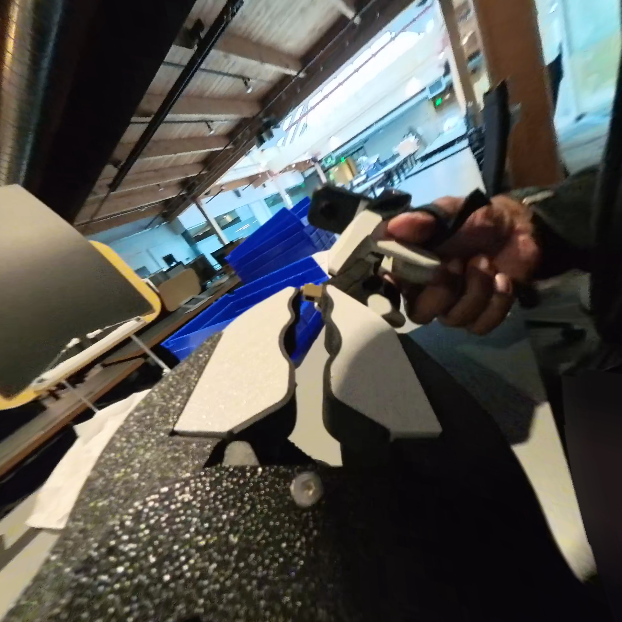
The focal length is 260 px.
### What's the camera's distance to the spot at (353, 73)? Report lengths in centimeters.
499.0 cm.

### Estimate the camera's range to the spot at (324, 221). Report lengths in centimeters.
27.4 cm.

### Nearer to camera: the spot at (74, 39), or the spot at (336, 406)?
The spot at (336, 406).

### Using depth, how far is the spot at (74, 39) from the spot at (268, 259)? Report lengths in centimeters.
286.0 cm.

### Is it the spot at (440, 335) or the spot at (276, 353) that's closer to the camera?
The spot at (276, 353).

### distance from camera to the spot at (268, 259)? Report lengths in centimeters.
79.4 cm.

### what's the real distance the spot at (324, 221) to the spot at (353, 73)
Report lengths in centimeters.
653.7 cm.

